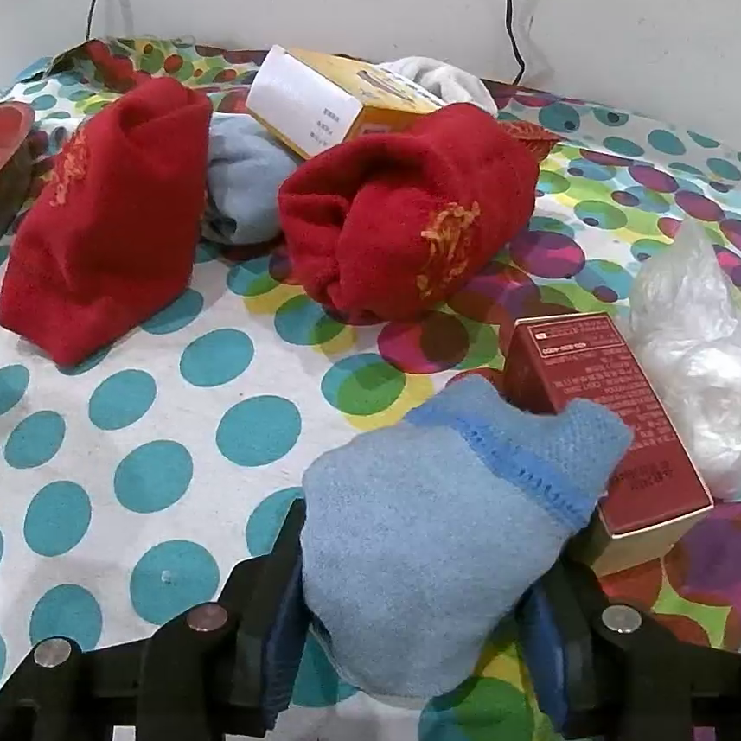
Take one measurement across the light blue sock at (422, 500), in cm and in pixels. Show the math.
Physical span ~ 4.2 cm
Opposite edges: (348, 443), (530, 584)
Span in pixels = sqrt((530 - 348)**2 + (584 - 443)**2) = 230 px
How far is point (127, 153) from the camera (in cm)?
13.0
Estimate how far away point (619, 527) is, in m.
0.095
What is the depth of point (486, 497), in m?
0.087
